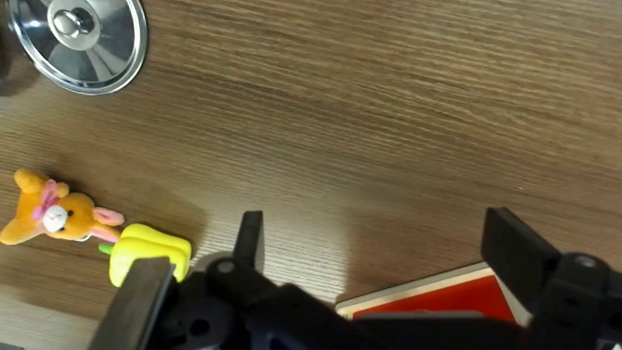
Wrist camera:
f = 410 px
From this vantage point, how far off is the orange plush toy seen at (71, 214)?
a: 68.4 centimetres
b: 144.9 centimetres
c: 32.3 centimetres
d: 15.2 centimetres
c
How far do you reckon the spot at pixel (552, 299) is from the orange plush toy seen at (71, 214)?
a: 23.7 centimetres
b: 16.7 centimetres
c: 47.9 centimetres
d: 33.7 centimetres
d
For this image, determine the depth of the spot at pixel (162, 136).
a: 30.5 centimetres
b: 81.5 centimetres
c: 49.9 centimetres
a
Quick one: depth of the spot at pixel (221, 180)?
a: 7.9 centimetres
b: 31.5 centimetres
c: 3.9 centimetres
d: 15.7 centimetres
b
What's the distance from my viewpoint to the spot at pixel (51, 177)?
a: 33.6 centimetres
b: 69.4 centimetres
a
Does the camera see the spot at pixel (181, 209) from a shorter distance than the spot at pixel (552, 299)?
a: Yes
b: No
b
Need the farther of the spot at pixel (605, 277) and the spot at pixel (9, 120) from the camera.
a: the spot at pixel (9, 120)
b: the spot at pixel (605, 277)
a
